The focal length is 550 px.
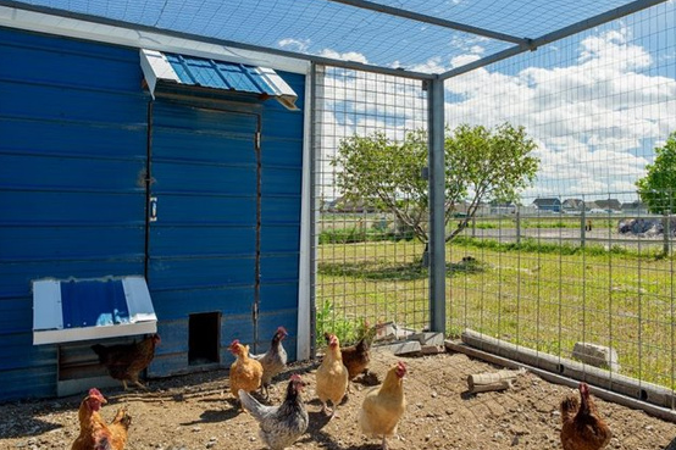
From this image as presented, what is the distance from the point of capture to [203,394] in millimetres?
4799

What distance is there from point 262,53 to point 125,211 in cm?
218

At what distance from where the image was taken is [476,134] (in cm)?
1403

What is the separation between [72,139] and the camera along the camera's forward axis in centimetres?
481

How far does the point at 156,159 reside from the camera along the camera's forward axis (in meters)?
5.17

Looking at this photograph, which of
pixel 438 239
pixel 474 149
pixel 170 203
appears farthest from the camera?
pixel 474 149

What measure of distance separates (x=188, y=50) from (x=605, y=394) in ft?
15.7

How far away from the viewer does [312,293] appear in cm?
581

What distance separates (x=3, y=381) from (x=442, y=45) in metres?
5.00

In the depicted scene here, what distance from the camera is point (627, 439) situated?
3.75 m

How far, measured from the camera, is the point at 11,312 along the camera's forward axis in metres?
4.65

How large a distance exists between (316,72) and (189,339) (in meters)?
3.10

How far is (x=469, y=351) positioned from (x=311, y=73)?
11.2 feet

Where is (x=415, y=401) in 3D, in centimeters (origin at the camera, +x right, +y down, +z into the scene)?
(65, 146, 455)

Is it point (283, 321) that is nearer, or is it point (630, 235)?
point (630, 235)

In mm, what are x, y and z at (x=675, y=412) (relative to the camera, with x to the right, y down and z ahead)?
(2467, 1367, 3964)

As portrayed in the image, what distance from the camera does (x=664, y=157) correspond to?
25487 millimetres

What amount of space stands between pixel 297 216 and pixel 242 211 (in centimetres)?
59

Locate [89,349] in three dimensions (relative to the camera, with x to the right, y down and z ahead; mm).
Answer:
(-2179, 1089, 4911)

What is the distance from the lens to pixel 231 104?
17.7 ft

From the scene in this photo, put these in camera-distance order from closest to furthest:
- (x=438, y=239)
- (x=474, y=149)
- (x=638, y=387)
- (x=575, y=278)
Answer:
(x=638, y=387), (x=438, y=239), (x=575, y=278), (x=474, y=149)

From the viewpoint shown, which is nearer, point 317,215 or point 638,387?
point 638,387

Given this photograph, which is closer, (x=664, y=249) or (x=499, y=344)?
(x=664, y=249)
